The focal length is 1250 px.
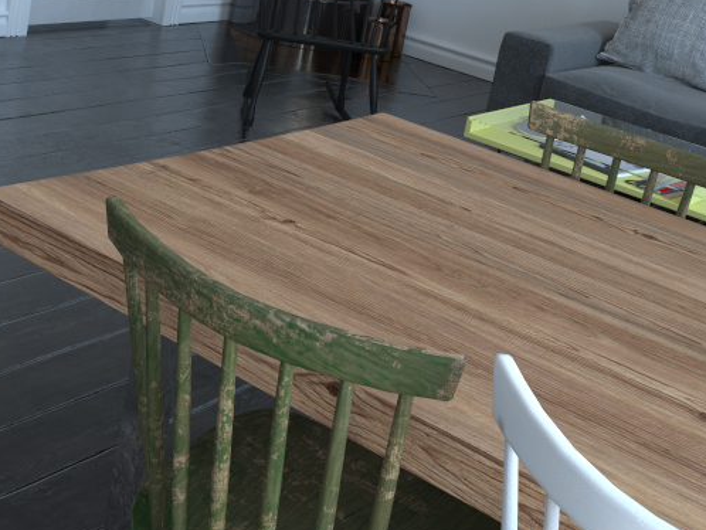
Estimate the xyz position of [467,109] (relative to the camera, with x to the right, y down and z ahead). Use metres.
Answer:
(0.53, -0.71, 5.78)

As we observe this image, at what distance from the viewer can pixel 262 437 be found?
179 cm

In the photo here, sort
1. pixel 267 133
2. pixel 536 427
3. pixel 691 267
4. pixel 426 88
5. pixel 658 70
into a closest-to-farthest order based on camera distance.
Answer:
pixel 536 427, pixel 691 267, pixel 267 133, pixel 658 70, pixel 426 88

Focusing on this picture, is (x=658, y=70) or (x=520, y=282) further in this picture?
(x=658, y=70)

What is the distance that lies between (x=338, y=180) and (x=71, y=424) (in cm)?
89

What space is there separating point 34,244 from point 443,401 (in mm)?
582

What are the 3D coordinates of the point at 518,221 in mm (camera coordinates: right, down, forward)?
(258, -70, 2015)

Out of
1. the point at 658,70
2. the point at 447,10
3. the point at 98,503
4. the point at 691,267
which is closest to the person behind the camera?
the point at 691,267

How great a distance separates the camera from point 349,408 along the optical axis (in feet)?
4.20

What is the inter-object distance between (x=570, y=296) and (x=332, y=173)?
48cm

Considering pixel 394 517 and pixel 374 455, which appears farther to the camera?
pixel 374 455

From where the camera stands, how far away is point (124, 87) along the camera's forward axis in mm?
4995

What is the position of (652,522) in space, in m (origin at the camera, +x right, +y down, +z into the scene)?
(0.23, 0.19, 1.05)

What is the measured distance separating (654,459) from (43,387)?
5.34 feet

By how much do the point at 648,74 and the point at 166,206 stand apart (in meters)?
3.89

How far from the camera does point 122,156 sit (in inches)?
165

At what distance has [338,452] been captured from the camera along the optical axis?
1305mm

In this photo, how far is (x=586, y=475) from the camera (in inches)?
42.9

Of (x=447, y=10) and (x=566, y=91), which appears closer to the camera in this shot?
(x=566, y=91)

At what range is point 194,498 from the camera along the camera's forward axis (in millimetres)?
1621

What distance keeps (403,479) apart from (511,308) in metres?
0.28

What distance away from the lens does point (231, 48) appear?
6.03 meters

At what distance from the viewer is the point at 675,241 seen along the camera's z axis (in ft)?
6.80
